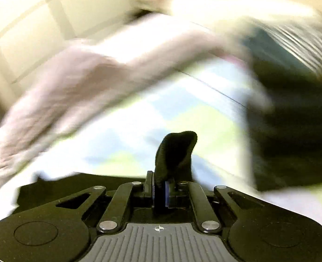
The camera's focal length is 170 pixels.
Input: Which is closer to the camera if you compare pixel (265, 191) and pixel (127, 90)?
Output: Pixel (265, 191).
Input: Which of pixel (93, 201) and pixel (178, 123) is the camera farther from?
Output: Pixel (178, 123).
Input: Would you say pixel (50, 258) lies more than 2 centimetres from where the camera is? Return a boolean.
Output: True
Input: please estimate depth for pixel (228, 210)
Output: About 6.8 centimetres.
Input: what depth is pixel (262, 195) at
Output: About 27.1 centimetres.
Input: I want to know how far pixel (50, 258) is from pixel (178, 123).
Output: About 46.6 centimetres.
